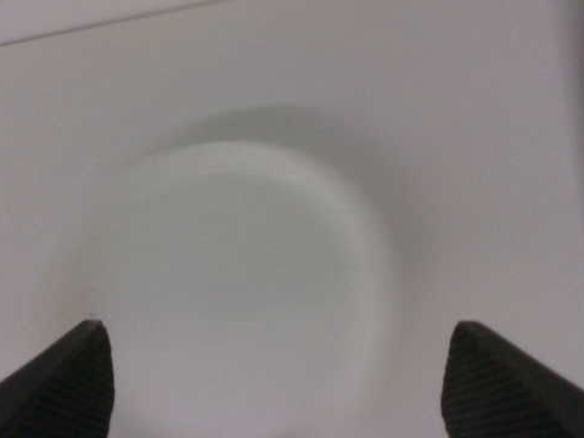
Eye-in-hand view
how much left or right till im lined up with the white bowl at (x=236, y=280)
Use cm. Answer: left: 1.2
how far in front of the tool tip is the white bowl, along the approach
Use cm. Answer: 17.5
